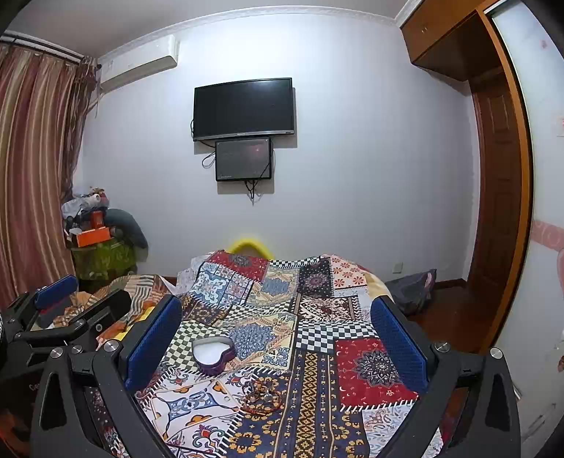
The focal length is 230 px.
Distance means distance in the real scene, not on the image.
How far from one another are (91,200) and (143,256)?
0.687 metres

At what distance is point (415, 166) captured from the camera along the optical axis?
59.56 inches

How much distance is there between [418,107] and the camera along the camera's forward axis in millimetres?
1409

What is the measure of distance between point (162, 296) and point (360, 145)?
1609mm

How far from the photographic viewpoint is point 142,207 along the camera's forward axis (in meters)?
1.624

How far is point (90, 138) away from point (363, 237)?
8.795 ft

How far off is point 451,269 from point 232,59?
2.636 m

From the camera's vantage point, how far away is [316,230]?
5.382 ft

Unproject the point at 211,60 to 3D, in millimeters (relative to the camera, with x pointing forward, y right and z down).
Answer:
(1374, -545, -1348)

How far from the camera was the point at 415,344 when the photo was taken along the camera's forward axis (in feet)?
0.229

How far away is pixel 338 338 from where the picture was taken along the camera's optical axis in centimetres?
46.7

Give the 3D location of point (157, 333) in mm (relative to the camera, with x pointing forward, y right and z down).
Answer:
(78, -52, 44)

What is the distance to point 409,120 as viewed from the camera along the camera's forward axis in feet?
4.721

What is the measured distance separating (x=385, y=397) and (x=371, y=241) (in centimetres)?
148.5

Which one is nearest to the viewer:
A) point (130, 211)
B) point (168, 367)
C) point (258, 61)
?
point (168, 367)

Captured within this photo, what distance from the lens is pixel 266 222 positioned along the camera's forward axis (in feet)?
5.366

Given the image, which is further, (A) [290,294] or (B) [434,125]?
(B) [434,125]

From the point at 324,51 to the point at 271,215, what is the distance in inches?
54.58

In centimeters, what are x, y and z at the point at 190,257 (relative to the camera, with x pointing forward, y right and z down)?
(170.3, -73.5, 23.0)

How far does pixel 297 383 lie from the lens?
32.2 cm

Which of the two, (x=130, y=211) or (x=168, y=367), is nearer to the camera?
(x=168, y=367)

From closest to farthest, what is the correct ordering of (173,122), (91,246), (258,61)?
1. (91,246)
2. (258,61)
3. (173,122)
